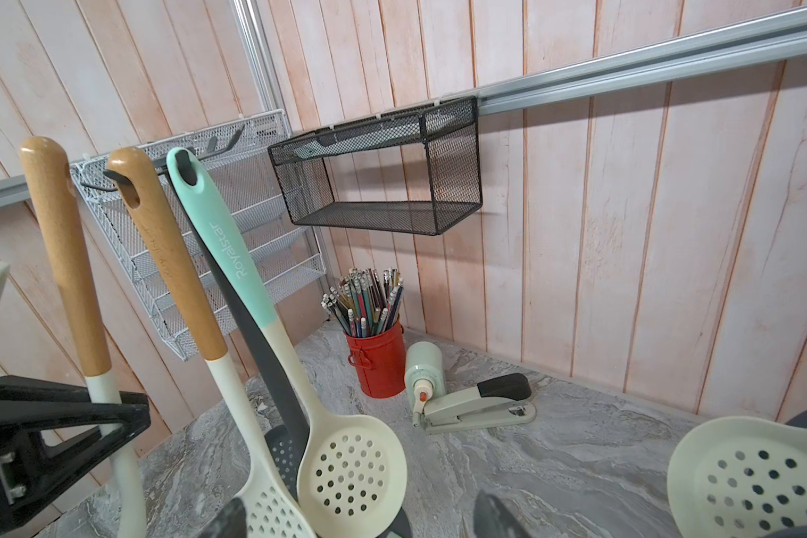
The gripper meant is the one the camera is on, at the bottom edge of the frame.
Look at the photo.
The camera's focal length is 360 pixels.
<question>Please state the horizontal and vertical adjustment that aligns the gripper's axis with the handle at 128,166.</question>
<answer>4.9 inches to the left and 2.7 inches up.</answer>
